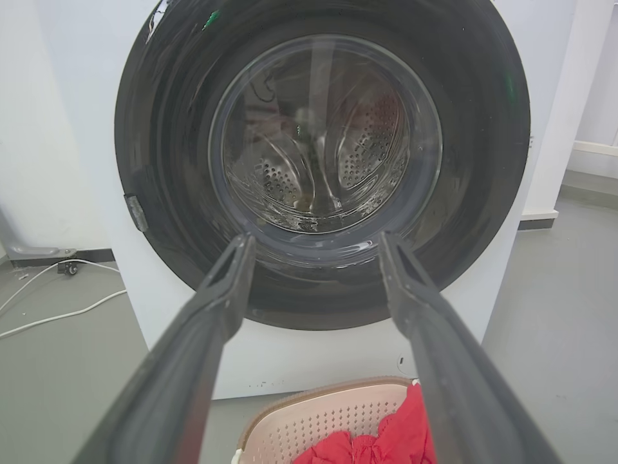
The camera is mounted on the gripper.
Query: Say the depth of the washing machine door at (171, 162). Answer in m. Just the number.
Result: 0.380
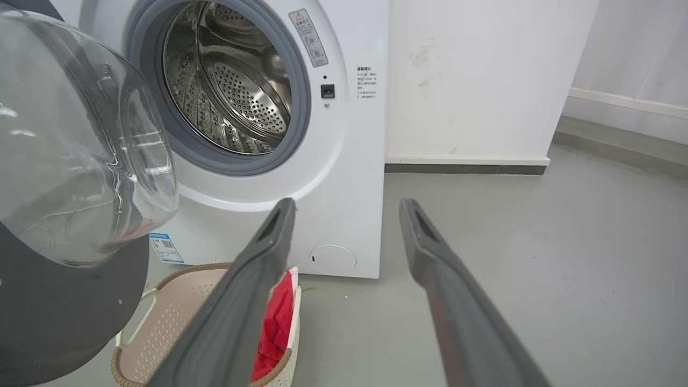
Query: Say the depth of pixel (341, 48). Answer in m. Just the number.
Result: 0.388
